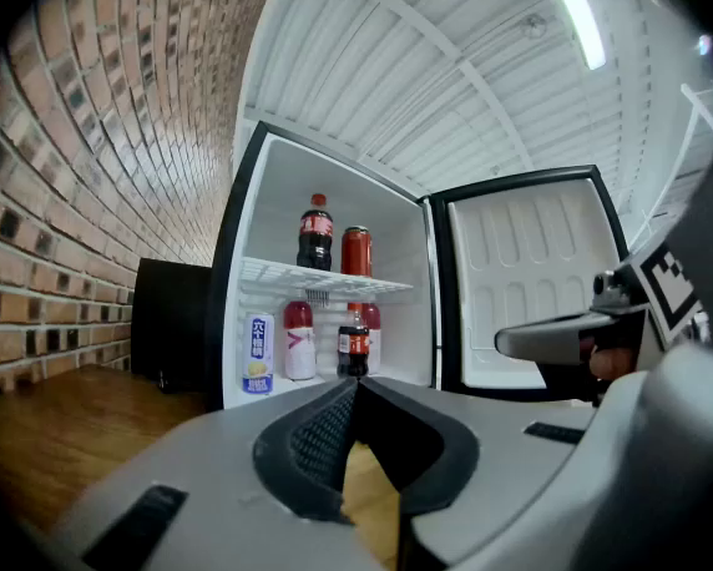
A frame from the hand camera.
The distance from the camera to pixel (302, 110) is 1.36 m.
Judging by eye, pixel (505, 374) is 0.28 m from the camera.
Straight-line distance, pixel (505, 374) to pixel (494, 268): 0.20 m.
The distance from pixel (302, 110) to pixel (340, 151) is 0.60 m.
Relative to the camera, pixel (471, 247) sits at a depth of 0.36 m.
The direct distance between pixel (441, 165) and pixel (471, 247) works out to 2.37 m.
